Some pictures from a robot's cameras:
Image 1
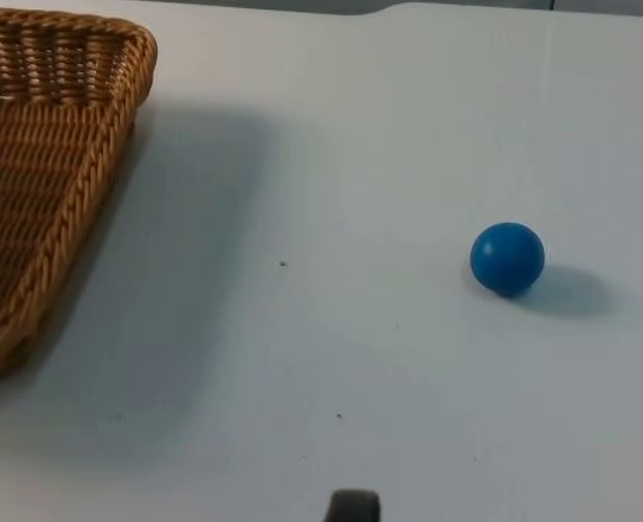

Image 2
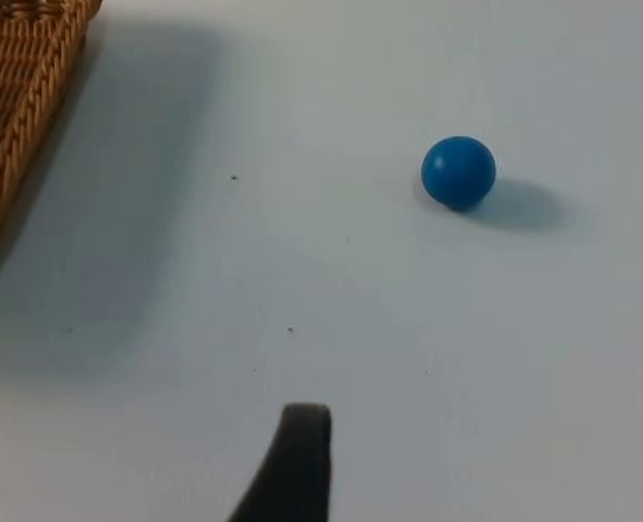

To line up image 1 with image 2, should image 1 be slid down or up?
up

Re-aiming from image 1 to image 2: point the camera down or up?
down

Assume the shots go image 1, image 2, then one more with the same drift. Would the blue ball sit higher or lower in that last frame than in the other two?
higher

